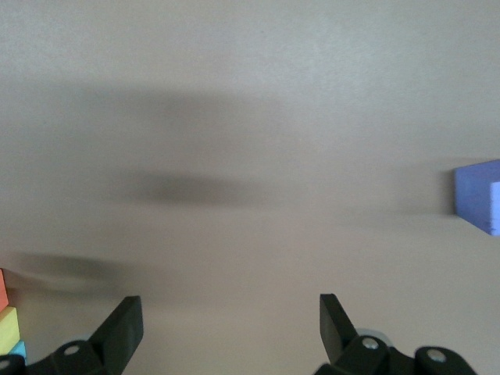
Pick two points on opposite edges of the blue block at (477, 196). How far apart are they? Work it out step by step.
Real size ≈ 7.0 cm
Endpoints: (477, 164), (477, 226)
Size in pixels = 226 - 164 = 62 px
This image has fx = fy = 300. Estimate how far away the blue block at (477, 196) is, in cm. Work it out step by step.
Depth = focal length · real size / size in pixels = 300 · 7.0 / 62 = 33.9 cm
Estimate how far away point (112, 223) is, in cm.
37.8
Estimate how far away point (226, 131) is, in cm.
34.2
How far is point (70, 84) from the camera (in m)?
0.33
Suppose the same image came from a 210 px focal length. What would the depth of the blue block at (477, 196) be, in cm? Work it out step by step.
Depth = focal length · real size / size in pixels = 210 · 7.0 / 62 = 23.7 cm
